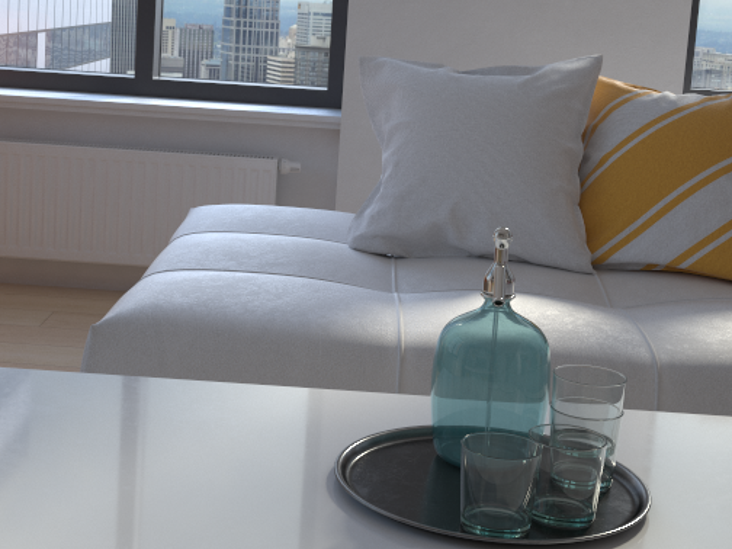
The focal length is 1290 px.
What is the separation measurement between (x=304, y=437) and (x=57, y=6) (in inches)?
121

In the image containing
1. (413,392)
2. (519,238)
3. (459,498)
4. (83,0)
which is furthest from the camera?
(83,0)

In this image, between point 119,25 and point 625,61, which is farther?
point 119,25

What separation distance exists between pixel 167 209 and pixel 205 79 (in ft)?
1.87

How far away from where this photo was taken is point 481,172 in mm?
2629

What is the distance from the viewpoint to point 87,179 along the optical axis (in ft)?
12.8

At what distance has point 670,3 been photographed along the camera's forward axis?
3.74 meters

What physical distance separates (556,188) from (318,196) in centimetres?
148

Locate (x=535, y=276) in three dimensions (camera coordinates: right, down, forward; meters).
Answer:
(0.33, 0.00, 2.55)

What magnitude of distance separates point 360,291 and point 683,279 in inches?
27.1

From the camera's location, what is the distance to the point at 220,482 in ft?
4.38

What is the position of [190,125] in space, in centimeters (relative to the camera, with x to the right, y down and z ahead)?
(-54, -46, 396)

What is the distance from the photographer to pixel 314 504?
130 centimetres

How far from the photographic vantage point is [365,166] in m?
3.84

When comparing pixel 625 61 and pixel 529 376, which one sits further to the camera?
pixel 625 61

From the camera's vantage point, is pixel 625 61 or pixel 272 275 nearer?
pixel 272 275

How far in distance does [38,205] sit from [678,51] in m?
1.97

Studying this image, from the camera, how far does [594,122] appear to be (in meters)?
2.78

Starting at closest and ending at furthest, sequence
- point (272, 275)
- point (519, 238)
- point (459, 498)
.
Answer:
1. point (459, 498)
2. point (272, 275)
3. point (519, 238)

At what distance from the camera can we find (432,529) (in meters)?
1.23

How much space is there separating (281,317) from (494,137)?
2.46 feet

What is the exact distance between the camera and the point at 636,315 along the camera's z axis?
2310 mm

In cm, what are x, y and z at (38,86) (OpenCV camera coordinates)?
(-106, -61, 412)
